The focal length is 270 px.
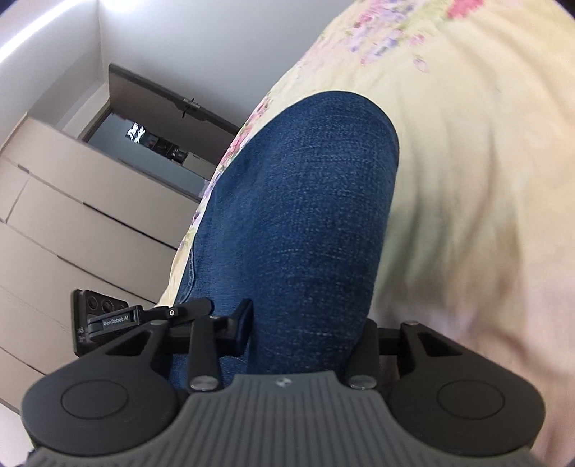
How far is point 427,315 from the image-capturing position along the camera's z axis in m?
0.12

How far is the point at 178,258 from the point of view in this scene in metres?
0.88

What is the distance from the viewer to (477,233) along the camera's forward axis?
0.371ft

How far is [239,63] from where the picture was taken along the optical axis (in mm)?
1780

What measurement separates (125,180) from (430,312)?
2127 millimetres

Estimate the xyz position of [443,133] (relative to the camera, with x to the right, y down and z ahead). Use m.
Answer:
(0.111, -0.076, 0.155)

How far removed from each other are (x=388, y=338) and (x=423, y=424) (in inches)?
1.90

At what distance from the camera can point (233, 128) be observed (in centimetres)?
226.1

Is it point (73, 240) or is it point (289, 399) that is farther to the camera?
point (73, 240)

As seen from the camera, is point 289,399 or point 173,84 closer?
point 289,399

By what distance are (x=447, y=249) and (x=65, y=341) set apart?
80.28 inches

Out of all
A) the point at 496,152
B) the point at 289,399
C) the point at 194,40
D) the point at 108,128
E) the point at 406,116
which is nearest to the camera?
the point at 289,399

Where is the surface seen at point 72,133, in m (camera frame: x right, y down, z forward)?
(-2.238, -1.133, 1.983)

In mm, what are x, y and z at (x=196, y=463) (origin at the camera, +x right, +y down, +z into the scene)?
(-15, 38, 32)

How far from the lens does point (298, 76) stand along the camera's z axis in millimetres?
645

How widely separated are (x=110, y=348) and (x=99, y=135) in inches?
175.49

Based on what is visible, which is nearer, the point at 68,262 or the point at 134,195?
the point at 68,262

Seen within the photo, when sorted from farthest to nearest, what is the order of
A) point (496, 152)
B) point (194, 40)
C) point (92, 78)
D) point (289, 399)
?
point (92, 78) → point (194, 40) → point (496, 152) → point (289, 399)

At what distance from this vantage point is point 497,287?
0.09 m

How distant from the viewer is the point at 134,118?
240.6 cm

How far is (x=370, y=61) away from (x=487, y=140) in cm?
26.6

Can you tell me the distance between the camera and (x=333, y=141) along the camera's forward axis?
10.3 cm

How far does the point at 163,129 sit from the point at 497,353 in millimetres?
3047
